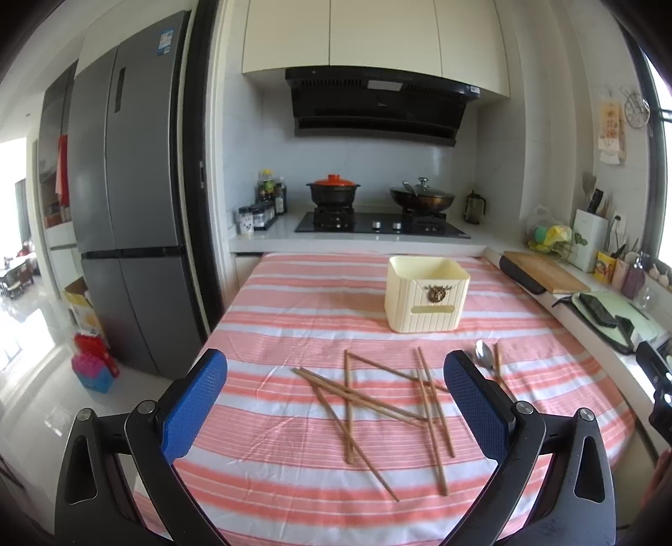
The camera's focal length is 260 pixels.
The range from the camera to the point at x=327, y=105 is 1.08 meters.
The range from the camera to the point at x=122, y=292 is 1.00 meters.
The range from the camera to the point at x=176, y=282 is 0.96 meters.
